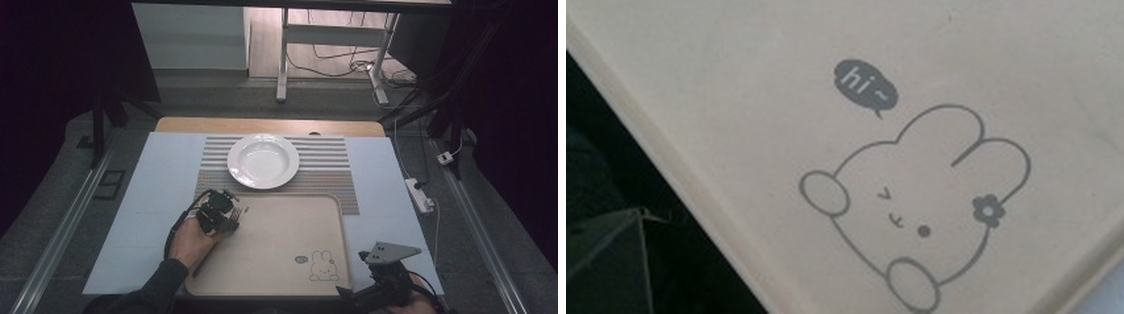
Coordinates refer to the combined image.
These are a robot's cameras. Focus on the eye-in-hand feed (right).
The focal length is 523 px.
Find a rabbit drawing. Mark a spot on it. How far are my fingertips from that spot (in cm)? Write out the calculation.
Where the fingertips would meet: pixel (895, 226), depth ≈ 11.2 cm
Rabbit drawing: pixel (919, 197), depth ≈ 18.7 cm
Forward = object depth - fingertip depth = 18.7 - 11.2 = 7.5 cm
Right of the fingertips ≈ 1.4 cm
Down from the fingertips ≈ -0.6 cm
Straight-line distance = √(forward² + right² + down²) = √(7.5² + 1.4² + (-0.6)²) = 7.7 cm
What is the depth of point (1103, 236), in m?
0.174
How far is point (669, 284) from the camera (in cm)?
19.2
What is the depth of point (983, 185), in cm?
18.7
